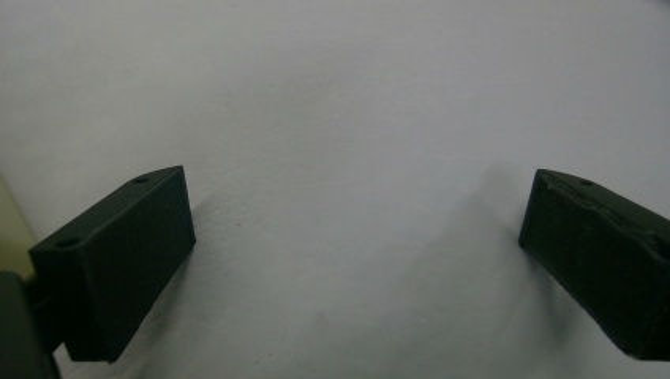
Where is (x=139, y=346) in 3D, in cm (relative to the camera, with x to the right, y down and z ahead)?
(-4.9, 3.9, 8.5)

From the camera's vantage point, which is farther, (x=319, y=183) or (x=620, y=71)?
(x=620, y=71)

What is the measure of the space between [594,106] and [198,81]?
138mm

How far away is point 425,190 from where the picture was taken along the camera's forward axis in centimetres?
10.3

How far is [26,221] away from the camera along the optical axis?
0.319 ft

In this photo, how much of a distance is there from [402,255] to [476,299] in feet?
0.073

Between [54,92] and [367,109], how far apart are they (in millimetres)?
106

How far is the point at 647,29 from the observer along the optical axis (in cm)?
13.4

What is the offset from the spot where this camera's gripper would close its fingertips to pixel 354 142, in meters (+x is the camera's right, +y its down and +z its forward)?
(0.002, -0.010, 0.002)

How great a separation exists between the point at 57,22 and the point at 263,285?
128 millimetres

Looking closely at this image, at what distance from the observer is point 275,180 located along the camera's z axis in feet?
0.340

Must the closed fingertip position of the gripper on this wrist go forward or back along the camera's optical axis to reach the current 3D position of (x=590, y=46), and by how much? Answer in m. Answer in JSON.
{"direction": "forward", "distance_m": 0.022}

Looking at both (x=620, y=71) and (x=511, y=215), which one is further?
(x=620, y=71)

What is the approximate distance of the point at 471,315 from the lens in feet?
0.292

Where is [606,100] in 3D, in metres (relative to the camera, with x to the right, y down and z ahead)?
(0.095, -0.032, 0.120)

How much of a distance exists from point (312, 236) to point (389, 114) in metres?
0.049

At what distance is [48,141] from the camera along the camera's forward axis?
0.353 feet

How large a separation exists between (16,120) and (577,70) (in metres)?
0.194

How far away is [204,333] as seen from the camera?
0.086 m

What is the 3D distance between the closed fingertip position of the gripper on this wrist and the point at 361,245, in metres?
0.024

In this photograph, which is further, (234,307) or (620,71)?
(620,71)

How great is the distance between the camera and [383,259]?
0.094 m

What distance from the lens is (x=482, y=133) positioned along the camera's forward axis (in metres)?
0.113

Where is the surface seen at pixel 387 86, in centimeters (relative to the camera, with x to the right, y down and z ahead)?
(1.8, -3.6, 11.9)

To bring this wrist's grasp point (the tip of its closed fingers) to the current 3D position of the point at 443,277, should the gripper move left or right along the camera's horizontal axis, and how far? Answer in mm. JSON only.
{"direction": "right", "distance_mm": 25}
